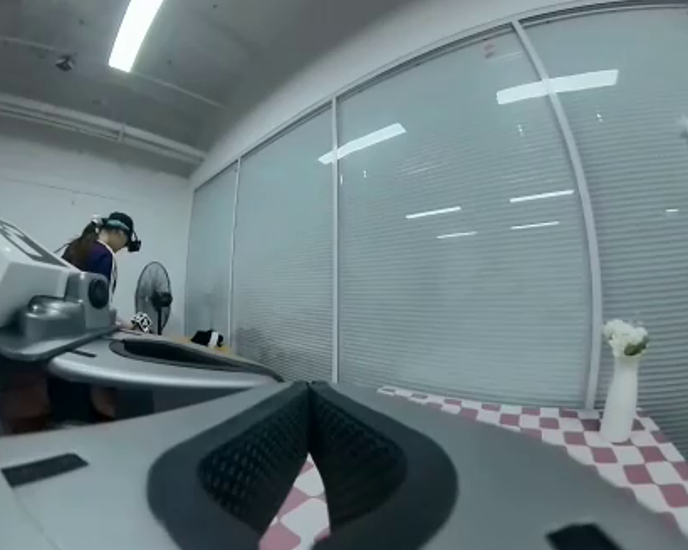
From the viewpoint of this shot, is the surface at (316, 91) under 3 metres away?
yes
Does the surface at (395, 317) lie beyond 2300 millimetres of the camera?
no
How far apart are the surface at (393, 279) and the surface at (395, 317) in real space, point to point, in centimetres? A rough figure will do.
~17 centimetres
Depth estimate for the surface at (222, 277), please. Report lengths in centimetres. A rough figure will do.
201 centimetres.
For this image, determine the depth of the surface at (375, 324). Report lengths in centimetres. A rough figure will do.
Looks like 118 centimetres.
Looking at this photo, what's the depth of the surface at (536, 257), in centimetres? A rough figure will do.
Somewhere near 81 centimetres.
